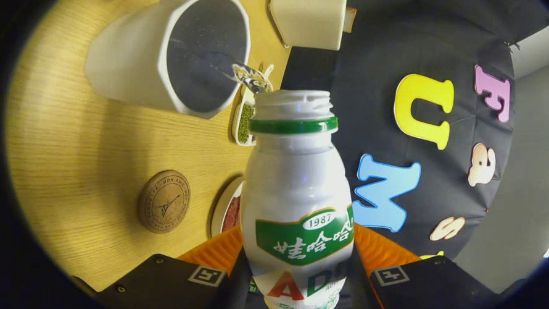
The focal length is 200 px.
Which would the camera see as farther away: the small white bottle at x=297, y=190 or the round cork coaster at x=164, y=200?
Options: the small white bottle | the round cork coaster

the round cork coaster

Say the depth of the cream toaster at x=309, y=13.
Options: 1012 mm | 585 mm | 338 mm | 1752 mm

338 mm

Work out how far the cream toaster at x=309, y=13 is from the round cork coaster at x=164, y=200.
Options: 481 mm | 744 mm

481 mm

